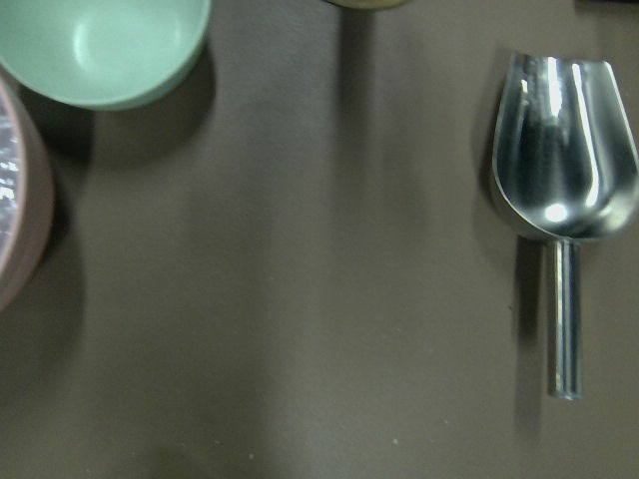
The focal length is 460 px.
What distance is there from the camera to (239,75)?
328 mm

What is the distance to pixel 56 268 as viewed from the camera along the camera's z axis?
0.31 metres

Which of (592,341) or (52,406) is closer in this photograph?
(52,406)

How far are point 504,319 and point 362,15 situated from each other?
0.24 m

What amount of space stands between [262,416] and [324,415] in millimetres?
42

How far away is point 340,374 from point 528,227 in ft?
0.51

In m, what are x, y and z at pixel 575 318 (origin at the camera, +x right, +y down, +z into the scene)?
(0.153, 0.049, 0.277)

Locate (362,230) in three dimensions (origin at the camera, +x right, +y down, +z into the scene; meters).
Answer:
(0.030, -0.006, 0.325)

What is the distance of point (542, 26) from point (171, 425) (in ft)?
1.27

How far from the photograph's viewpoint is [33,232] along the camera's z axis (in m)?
0.23

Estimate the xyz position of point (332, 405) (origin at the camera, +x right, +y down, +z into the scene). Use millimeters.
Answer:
(8, 114, 314)

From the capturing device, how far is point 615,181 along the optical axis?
302mm

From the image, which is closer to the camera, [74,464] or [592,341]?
[74,464]

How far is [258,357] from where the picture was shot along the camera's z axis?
31.4 centimetres

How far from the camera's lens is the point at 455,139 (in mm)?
333

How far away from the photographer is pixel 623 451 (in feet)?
1.05

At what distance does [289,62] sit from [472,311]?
0.722 feet

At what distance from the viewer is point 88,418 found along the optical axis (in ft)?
1.00

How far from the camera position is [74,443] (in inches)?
11.93

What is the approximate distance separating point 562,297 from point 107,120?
12.62 inches

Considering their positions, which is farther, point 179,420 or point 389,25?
point 389,25
